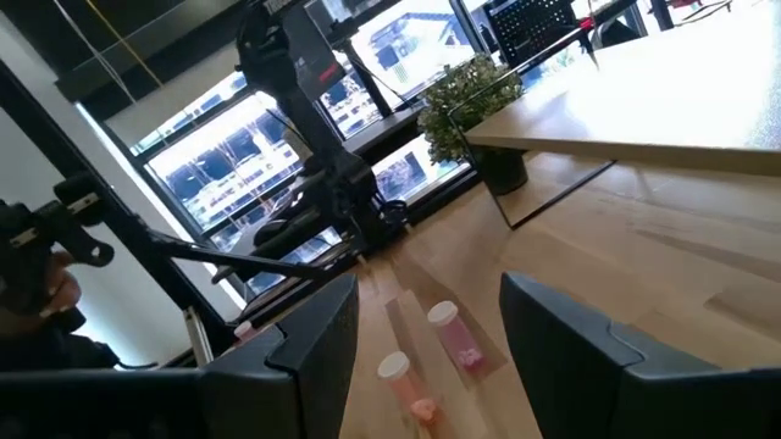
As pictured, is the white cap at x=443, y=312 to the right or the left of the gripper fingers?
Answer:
right
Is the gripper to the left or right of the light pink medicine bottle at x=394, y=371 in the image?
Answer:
right
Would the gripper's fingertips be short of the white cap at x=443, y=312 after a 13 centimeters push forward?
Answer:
yes
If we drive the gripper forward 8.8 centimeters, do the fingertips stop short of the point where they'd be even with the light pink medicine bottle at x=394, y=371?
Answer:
yes
